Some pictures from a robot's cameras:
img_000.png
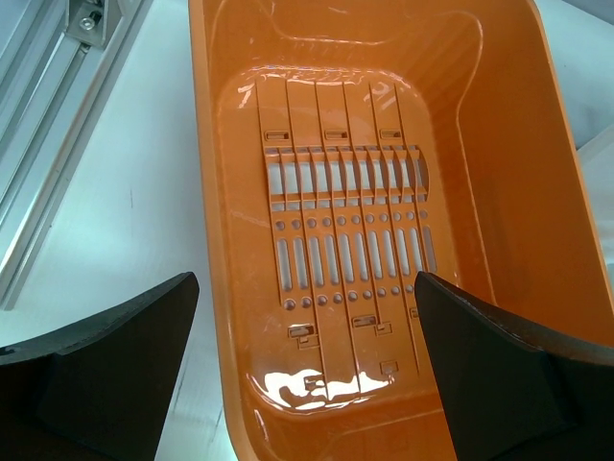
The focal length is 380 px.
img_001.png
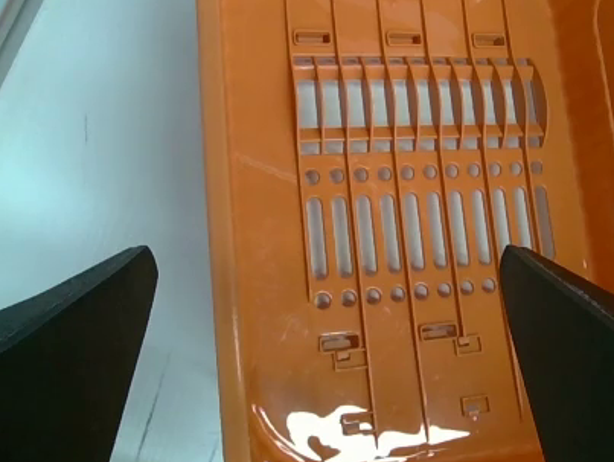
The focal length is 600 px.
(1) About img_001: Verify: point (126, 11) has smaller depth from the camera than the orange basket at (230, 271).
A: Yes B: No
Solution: B
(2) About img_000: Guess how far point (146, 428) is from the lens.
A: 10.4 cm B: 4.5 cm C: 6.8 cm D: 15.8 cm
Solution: A
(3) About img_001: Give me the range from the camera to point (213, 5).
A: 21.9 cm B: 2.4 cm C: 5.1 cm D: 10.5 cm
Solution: A
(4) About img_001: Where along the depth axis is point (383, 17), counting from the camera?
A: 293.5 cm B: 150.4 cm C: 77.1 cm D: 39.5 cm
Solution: D
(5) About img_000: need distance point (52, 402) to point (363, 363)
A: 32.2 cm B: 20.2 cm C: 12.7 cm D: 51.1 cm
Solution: A
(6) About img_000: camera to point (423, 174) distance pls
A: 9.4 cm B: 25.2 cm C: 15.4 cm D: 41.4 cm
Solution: D
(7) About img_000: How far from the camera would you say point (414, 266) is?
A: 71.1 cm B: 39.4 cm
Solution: B
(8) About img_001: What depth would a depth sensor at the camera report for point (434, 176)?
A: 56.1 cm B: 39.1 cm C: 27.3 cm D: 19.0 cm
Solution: B
